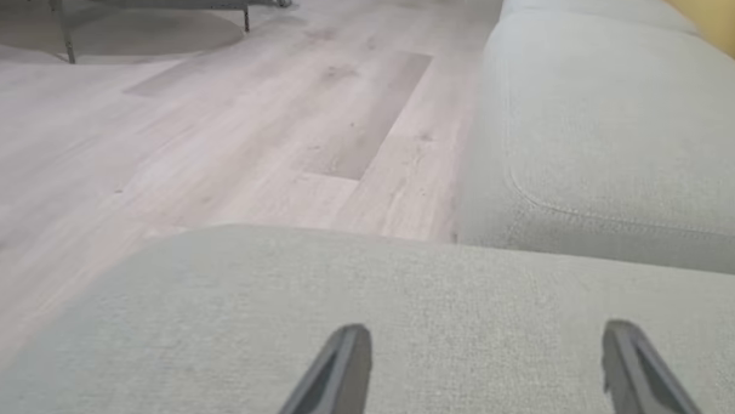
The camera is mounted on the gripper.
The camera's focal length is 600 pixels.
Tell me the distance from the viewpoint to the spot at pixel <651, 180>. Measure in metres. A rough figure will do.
0.6 m.
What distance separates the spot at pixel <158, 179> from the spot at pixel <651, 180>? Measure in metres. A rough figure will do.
1.0 m.
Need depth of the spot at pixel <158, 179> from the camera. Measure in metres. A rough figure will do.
1.3 m.
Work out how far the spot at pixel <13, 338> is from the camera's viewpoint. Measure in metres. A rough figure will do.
0.9 m.
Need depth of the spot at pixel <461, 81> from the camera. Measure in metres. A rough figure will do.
2.1 m.
